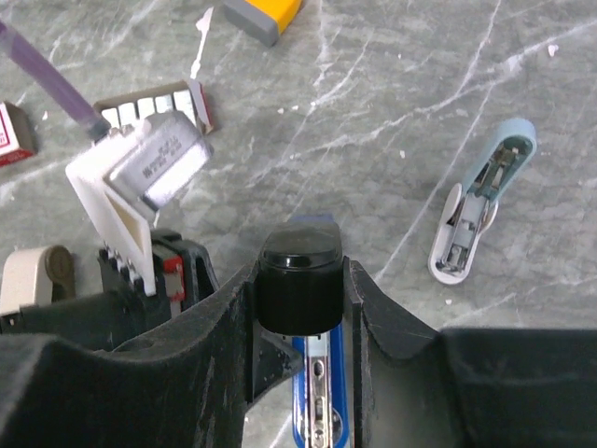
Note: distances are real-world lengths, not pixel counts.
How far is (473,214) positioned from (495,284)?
54mm

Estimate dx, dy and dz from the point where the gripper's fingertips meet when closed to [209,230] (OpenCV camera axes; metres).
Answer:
(-0.064, -0.014, 0.138)

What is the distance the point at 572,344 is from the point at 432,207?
26.0 centimetres

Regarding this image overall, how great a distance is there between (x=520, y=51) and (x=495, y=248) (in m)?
0.150

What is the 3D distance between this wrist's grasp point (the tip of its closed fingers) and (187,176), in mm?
66

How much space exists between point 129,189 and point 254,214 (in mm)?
133

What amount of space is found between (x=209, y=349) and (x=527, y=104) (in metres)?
0.300

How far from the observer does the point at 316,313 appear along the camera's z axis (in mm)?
138

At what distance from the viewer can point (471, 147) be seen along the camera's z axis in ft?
0.936

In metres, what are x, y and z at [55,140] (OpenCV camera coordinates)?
(-0.177, -0.061, 0.302)

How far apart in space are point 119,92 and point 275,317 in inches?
9.60

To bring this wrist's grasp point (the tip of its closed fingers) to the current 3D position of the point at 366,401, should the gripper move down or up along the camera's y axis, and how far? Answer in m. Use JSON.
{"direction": "down", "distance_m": 0.021}

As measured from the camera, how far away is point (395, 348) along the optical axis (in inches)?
2.68

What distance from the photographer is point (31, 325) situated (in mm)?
166

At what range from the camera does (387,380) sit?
0.198 ft

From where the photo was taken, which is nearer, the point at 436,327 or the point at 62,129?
the point at 436,327

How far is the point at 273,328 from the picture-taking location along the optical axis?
5.54 inches

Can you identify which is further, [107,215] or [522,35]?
[522,35]

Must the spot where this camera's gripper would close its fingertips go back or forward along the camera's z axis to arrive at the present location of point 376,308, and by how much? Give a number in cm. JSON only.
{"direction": "back", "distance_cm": 5.2}

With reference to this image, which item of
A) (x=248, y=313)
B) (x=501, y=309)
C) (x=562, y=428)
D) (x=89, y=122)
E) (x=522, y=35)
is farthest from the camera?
(x=522, y=35)

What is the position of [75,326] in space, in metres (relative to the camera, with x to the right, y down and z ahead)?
(-0.091, 0.042, 0.169)

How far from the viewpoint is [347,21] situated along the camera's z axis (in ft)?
0.992

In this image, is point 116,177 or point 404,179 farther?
point 404,179

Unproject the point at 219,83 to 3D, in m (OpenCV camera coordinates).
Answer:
(-0.058, -0.104, 0.301)

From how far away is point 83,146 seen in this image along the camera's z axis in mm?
301

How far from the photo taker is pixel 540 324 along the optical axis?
0.267 meters

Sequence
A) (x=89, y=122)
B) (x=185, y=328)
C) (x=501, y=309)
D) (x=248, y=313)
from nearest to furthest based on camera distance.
1. (x=185, y=328)
2. (x=248, y=313)
3. (x=89, y=122)
4. (x=501, y=309)
